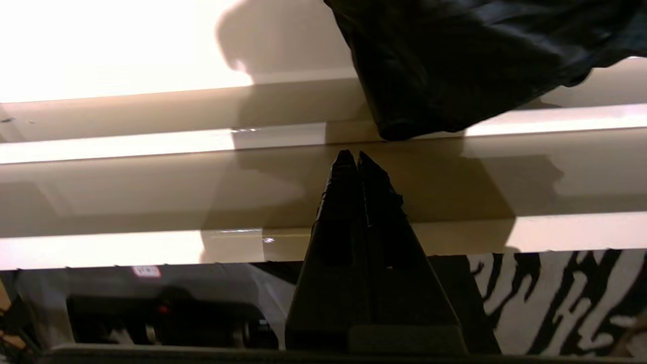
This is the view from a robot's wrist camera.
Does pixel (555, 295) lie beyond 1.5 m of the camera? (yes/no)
no
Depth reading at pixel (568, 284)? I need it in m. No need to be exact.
~0.74 m
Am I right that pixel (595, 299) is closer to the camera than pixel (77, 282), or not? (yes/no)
no
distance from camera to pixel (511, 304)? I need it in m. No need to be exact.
~0.79 m
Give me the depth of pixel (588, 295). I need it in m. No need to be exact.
~0.75 m
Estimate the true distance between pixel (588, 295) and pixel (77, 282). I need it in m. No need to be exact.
~1.00 m
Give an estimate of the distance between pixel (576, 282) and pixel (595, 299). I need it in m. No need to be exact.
~0.09 m
